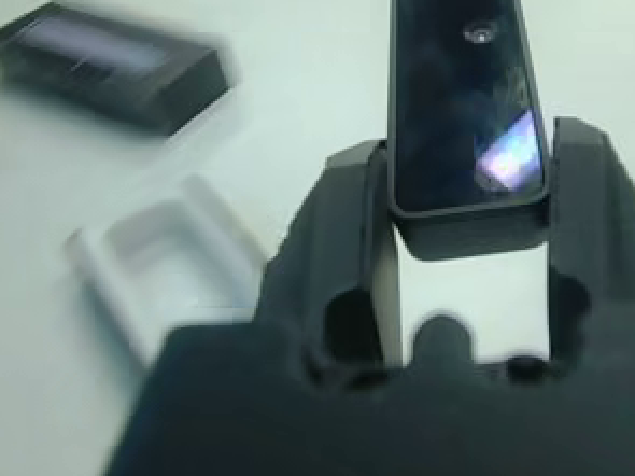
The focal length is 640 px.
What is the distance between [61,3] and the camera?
0.37 meters

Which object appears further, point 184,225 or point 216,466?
point 184,225

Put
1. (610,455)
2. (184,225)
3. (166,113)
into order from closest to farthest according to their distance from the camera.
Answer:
(610,455) → (184,225) → (166,113)

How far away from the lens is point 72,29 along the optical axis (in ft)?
1.14

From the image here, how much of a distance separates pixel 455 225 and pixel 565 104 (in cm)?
22.8

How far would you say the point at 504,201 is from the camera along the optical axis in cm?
9.5

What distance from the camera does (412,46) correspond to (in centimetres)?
11.8

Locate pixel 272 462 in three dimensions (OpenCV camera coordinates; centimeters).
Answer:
(-0.3, 1.7, 5.4)

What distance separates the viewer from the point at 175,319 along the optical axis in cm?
23.8

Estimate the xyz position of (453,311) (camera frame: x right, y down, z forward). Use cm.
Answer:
(4.8, 2.7, 22.7)

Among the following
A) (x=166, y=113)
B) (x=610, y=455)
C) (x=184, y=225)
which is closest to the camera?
(x=610, y=455)

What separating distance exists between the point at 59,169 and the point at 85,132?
0.02m

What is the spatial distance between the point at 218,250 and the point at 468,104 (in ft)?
0.47

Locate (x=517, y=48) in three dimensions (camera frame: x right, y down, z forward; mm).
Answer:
(36, -34, 109)

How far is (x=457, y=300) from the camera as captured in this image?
0.23 meters

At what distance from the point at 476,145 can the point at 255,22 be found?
307 millimetres

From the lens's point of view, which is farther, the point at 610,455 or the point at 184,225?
the point at 184,225

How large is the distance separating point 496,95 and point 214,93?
0.793ft

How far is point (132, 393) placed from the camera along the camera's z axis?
0.23 meters

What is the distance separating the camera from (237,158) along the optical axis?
30.0 centimetres

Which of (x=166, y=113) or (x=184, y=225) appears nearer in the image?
(x=184, y=225)

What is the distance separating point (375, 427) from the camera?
54 millimetres

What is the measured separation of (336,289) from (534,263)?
172 mm
